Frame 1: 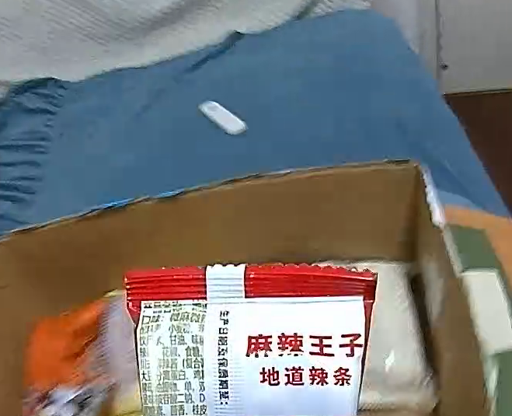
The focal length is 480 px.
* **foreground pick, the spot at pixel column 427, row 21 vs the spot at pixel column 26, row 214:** spot at pixel column 26, row 214
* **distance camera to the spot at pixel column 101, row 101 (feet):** 4.5
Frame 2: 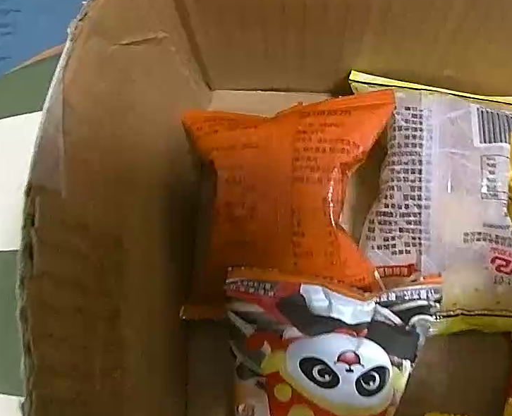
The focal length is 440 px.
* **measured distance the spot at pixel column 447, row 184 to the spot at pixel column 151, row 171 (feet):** 0.3
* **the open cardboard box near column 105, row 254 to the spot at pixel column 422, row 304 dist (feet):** 0.3
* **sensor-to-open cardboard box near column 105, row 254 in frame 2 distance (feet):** 0.4
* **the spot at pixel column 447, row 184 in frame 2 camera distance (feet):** 0.5
